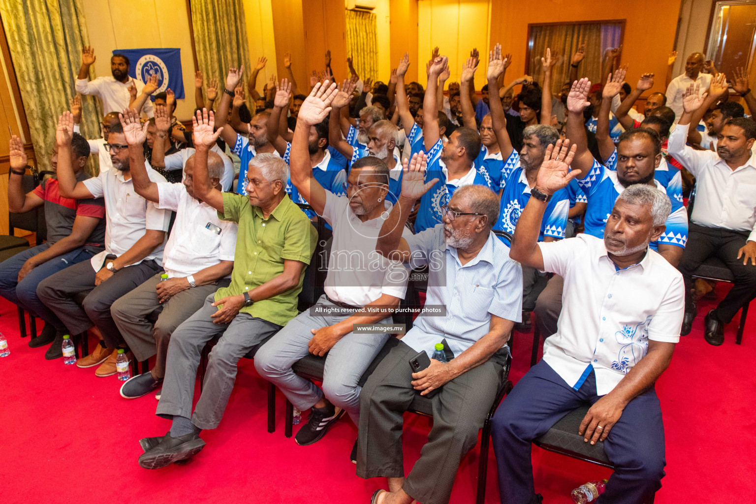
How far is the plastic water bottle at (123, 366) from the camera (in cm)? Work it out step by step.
Opposite edges: (122, 348), (124, 381)
Actual span ≈ 20.1 cm
Span in pixels = √((124 − 122)² + (381 − 348)²) = 33 px
Focal length ≈ 480 px
Distance = focal length × actual span / span in pixels = 480 × 20.1 / 33 = 292.4 cm
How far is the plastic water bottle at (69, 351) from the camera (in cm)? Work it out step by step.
Opposite edges: (66, 334), (70, 364)
Actual span ≈ 19.8 cm
Span in pixels = √((70 − 66)² + (364 − 334)²) = 30 px
Distance = focal length × actual span / span in pixels = 480 × 19.8 / 30 = 316.8 cm
